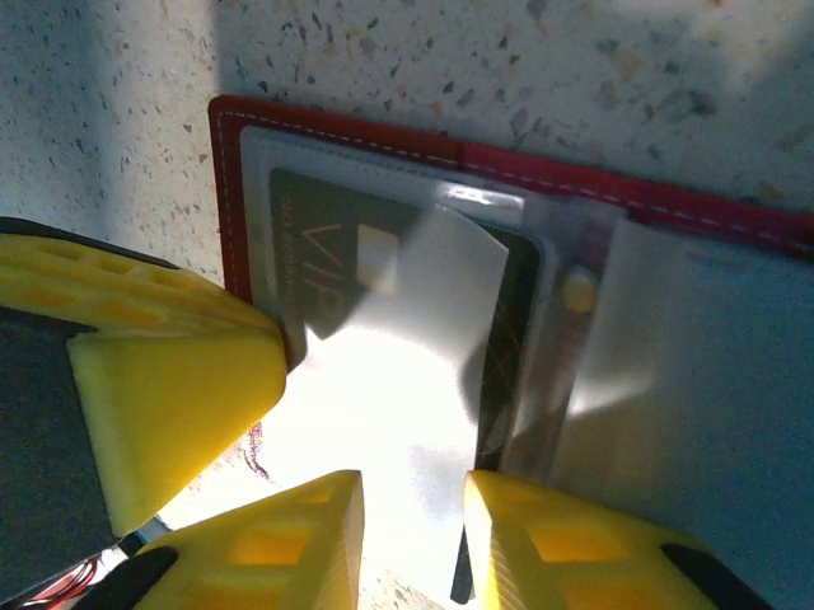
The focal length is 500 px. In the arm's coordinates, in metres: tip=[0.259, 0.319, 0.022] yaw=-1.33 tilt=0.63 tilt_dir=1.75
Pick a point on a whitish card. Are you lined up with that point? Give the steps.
Whitish card: at (413, 343)
Spot straight below the gripper: (438, 472)
Offset right in the image ≈ -0.004 m
Offset up in the image ≈ 0.028 m
Image right, in the arm's axes = (cos(yaw), sin(yaw)) = (cos(-1.33), sin(-1.33)) = (0.238, -0.971)
Image up, in the arm's axes = (-sin(yaw), cos(yaw)) = (0.971, 0.238)
Move = offset right × image right + offset up × image up = -0.004 × (0.238, -0.971) + 0.028 × (0.971, 0.238) = (0.026, 0.011) m
New position = tip + move = (0.259, 0.319) + (0.026, 0.011) = (0.285, 0.330) m
Length of the move = √(0.026² + 0.011²) = 0.028 m
Lined up (within 0.02 m)? 0.028 ≥ 0.02, so no
